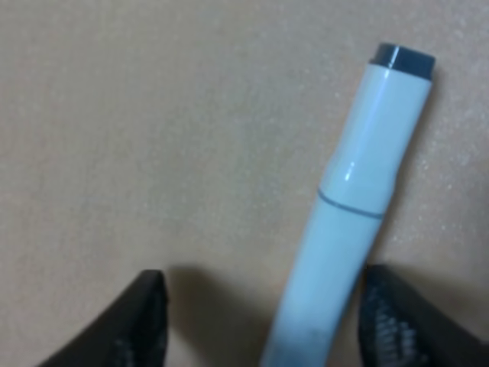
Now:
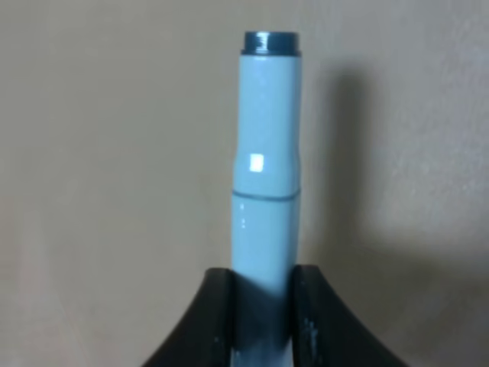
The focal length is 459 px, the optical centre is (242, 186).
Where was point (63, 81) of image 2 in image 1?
out of view
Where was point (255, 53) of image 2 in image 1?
moved
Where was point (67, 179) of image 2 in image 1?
out of view
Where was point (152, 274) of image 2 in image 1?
[71, 280]
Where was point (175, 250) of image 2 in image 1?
[105, 245]
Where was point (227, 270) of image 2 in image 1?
on the gripper
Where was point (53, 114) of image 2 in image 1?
out of view
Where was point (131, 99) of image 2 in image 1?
[46, 15]
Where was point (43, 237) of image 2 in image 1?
out of view
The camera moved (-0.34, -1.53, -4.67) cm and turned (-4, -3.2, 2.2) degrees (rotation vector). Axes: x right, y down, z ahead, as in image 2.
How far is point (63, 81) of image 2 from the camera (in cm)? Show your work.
In image 1: out of view, so can't triangulate
Depth ≈ 14.9 cm
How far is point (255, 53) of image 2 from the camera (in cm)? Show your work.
In image 1: it moved, so can't triangulate
Depth ≈ 9.7 cm
